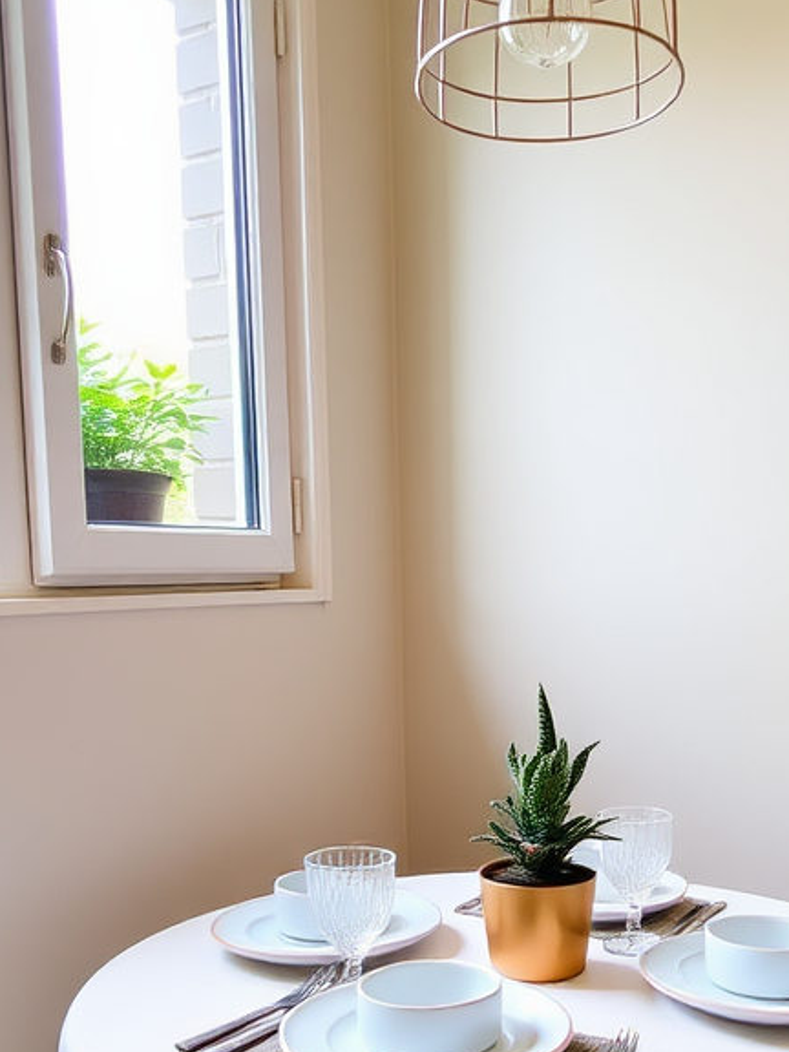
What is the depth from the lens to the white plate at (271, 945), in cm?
127.5
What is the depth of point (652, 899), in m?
1.35
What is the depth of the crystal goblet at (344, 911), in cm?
109.7
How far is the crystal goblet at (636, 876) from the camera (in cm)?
123.2
